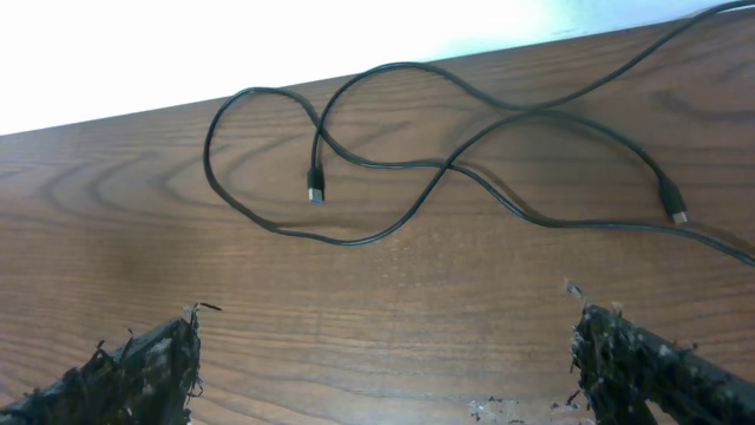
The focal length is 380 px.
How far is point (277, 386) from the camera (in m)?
0.329
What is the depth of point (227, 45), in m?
0.367
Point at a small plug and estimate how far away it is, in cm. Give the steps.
Pixel: (315, 177)
Endpoints: (316, 168), (316, 202)
Size in pixels = 202 - 168 = 34 px
Actual size ~ 3.4 cm
Depth = focal length * actual size / size in pixels = 380 * 3.4 / 34 = 38.0 cm
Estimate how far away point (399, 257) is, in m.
0.330
